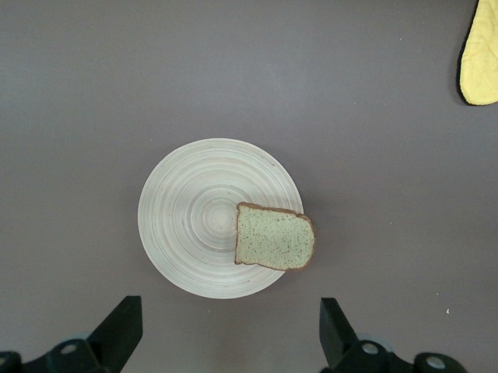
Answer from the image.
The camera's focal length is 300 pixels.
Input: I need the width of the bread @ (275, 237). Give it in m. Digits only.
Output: 0.138
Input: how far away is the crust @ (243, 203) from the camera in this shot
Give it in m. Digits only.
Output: 0.547
